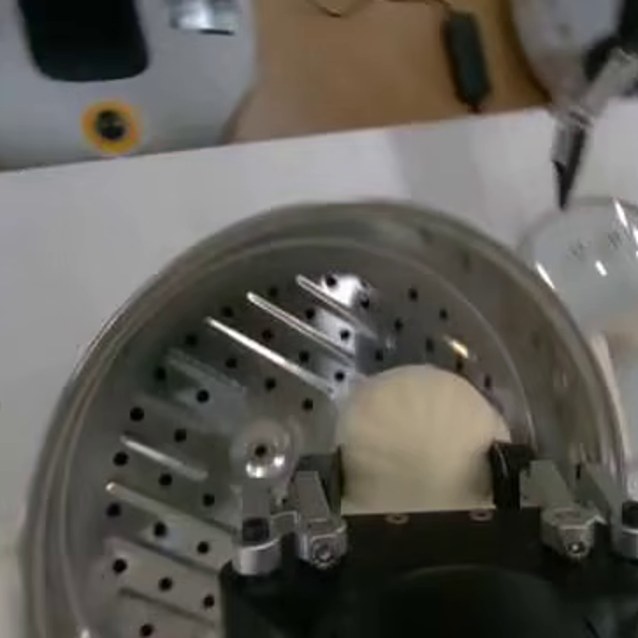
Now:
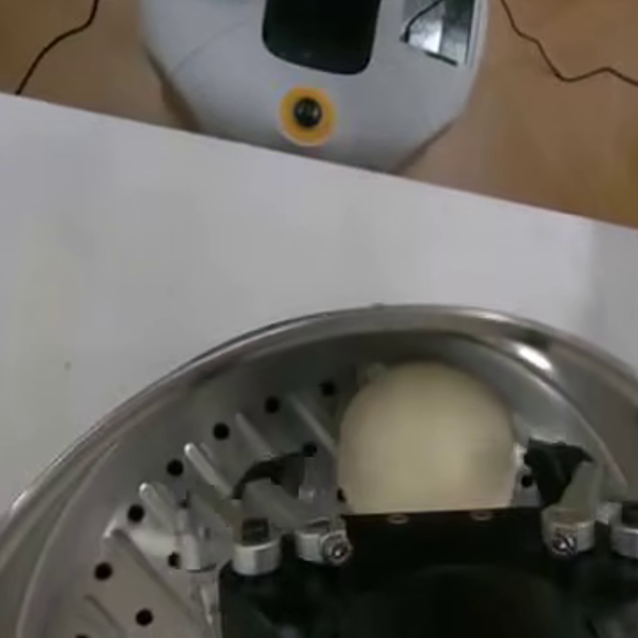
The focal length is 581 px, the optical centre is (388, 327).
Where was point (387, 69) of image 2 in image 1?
[169, 58]
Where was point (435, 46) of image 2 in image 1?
[205, 23]
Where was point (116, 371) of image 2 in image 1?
[43, 391]
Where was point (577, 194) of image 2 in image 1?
[387, 116]
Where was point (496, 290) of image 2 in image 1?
hidden
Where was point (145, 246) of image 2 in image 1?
[22, 279]
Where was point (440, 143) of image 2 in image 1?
[247, 112]
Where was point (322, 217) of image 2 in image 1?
[165, 201]
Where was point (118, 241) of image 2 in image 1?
out of view
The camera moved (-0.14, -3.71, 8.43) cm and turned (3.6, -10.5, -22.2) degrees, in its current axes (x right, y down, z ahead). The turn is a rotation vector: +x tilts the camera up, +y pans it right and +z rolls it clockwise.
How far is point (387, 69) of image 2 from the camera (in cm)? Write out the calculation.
In image 1: (169, 58)
Lens distortion: small
Without the rotation = (169, 58) rotated by (-3.6, 10.5, 22.2) degrees = (388, 70)
Parallax in x = 388 − 387 = 1 px, too small to triangulate
Estimated depth ≈ 92.2 cm
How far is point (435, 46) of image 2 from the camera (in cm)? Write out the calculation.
In image 1: (205, 23)
Lens distortion: small
Without the rotation = (205, 23) rotated by (-3.6, 10.5, 22.2) degrees = (431, 49)
Parallax in x = 431 − 435 = -4 px, too small to triangulate
Estimated depth ≈ 96.1 cm
